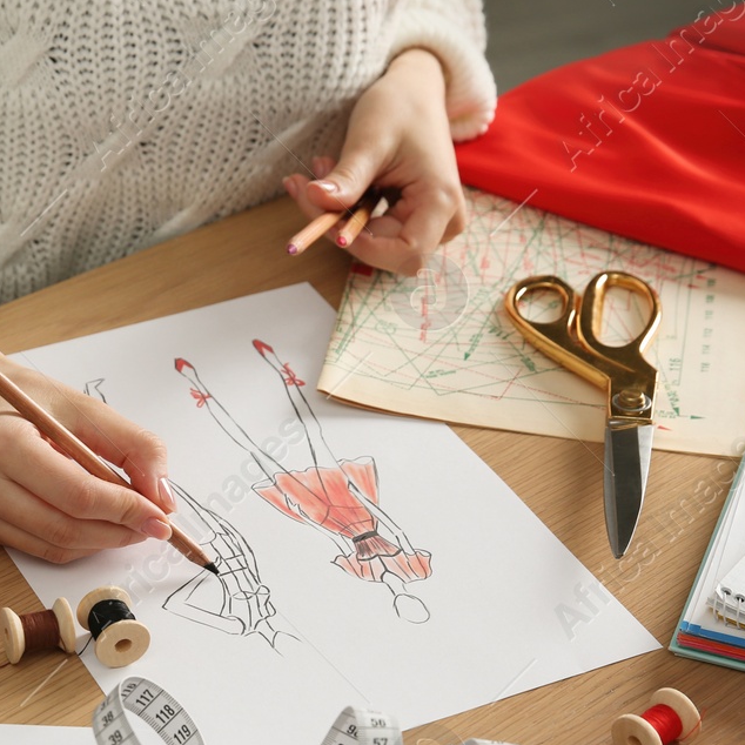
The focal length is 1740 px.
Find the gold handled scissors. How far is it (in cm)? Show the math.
Location: (611, 374)
Edge pixels: (562, 280), (630, 543)
Apparent size = √((630 - 562)² + (543 - 280)²) = 272 px
True size ≈ 13.5 cm
Distance = focal length × true size / apparent size = 1740 × 13.5 / 272 = 86.4 cm
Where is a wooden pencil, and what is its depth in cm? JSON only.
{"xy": [25, 405], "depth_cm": 78.8}
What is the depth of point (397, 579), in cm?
78.2
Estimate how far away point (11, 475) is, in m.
0.780
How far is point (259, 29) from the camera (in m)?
0.949
